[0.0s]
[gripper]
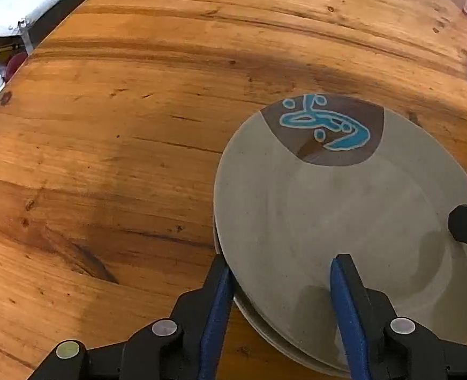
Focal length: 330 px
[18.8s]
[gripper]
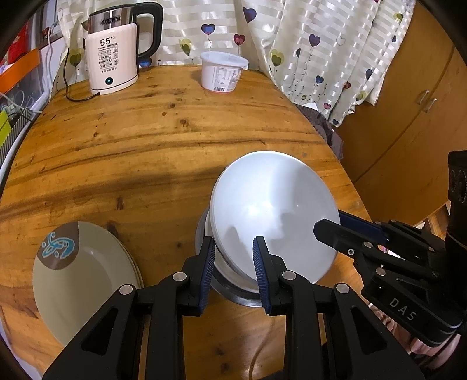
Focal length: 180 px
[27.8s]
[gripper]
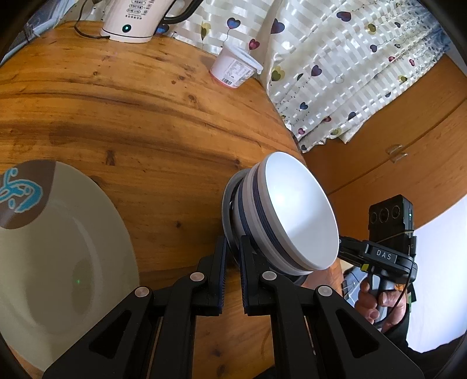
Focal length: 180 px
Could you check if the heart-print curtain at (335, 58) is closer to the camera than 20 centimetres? No.
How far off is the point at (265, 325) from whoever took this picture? ~16.4 centimetres.
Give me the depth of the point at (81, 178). ~9.2 centimetres.
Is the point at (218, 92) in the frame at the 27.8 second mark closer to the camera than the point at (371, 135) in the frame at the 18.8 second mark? Yes.
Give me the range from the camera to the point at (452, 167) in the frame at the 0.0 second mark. ~15.9 centimetres.
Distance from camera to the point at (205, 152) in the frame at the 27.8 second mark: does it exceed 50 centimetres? No.
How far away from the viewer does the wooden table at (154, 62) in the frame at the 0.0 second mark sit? ~23.7 centimetres.
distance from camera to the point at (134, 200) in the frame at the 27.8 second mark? ~14.4 centimetres.
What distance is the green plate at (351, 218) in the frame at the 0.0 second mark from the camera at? ~14.3 centimetres.
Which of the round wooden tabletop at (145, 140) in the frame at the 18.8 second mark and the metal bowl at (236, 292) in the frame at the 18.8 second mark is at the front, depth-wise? The metal bowl.
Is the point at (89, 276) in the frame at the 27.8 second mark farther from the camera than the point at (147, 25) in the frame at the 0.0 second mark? No.
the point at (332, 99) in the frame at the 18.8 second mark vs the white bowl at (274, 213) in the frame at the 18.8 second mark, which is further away The point at (332, 99) in the frame at the 18.8 second mark.
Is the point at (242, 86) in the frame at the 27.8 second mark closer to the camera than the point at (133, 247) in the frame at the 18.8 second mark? No.
